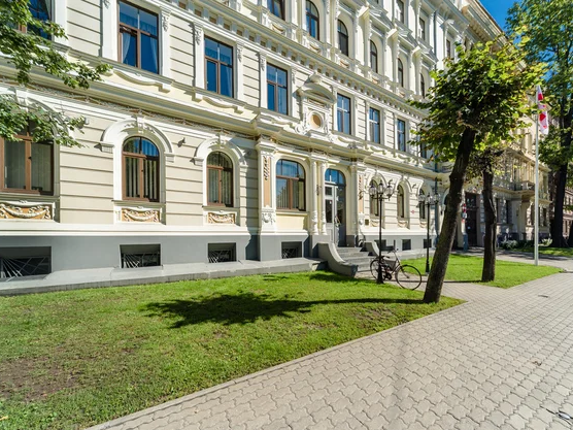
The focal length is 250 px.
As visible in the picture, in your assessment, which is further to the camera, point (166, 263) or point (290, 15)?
point (290, 15)

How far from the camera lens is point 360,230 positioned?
14241 mm

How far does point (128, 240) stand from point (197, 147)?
4.17 meters

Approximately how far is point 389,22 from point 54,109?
61.1 feet

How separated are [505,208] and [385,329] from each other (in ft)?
100

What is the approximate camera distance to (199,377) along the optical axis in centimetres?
323

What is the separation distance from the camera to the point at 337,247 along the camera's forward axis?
1319cm

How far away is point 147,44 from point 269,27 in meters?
5.41

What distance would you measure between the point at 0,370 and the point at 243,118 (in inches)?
396

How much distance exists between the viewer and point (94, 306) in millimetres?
5467

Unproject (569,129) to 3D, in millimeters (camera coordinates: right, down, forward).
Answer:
(23852, -7229, 22363)

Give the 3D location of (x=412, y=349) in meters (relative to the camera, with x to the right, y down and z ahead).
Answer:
(2.11, 2.25, 4.36)

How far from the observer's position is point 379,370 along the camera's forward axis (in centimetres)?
364

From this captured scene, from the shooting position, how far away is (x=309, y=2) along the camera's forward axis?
43.5 ft

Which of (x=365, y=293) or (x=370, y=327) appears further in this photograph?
(x=365, y=293)

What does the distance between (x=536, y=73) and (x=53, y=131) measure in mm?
12395

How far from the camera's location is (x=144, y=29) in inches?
355

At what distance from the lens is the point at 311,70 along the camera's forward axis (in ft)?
42.7

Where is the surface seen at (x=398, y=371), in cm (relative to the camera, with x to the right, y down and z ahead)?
(157, 221, 366)

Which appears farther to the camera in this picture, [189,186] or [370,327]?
[189,186]

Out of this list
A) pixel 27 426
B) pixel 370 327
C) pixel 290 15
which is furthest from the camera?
pixel 290 15

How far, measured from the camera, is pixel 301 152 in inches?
489

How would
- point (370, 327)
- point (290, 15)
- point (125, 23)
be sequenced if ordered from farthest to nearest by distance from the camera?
point (290, 15) → point (125, 23) → point (370, 327)
